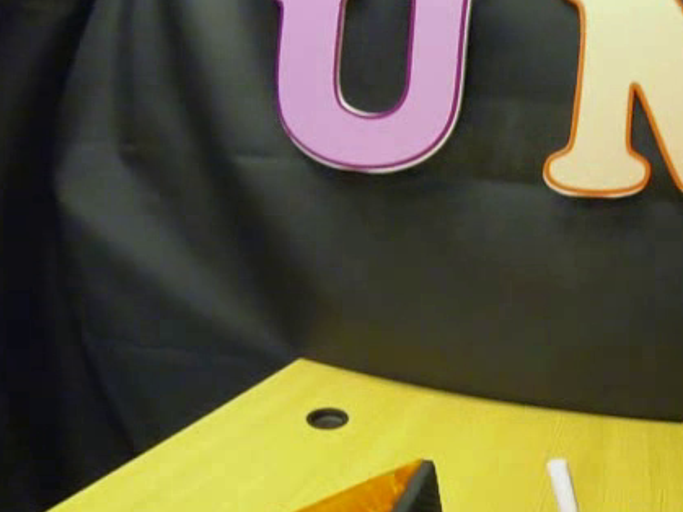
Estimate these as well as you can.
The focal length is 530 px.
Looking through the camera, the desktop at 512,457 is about 20.0 in away.
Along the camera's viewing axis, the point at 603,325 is 20.4 in out.
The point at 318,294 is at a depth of 27.0 in.
